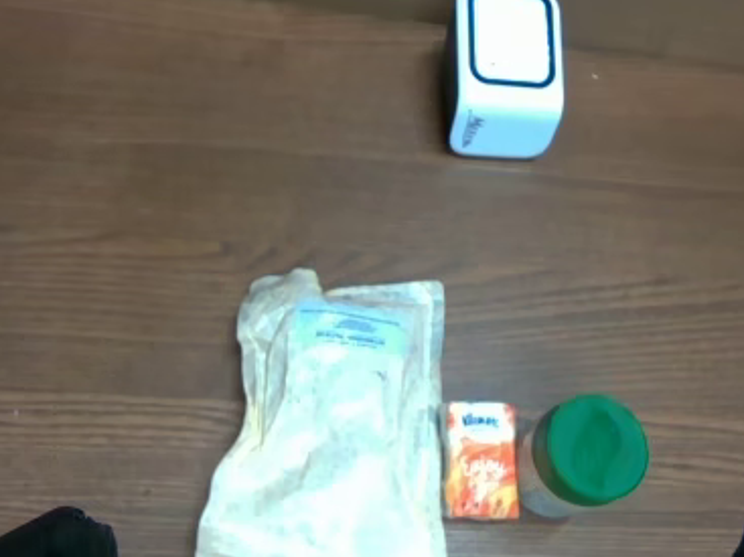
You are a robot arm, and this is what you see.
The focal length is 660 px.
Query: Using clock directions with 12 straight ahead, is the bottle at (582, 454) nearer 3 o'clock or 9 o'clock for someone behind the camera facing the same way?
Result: 3 o'clock
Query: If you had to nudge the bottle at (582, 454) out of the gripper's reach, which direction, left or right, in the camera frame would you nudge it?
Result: right
